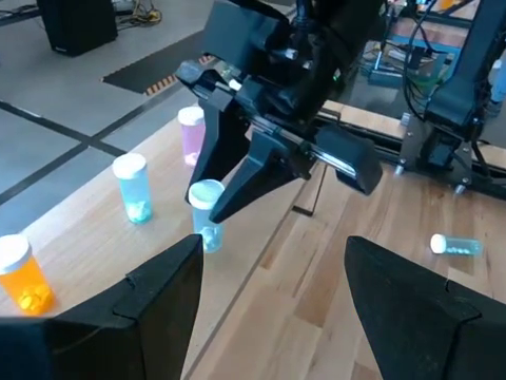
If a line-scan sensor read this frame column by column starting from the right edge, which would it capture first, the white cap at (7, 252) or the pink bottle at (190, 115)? the pink bottle
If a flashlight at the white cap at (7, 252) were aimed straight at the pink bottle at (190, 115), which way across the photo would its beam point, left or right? right
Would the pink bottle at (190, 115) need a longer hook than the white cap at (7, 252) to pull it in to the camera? yes
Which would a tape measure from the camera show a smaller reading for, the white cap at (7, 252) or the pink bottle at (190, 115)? the white cap
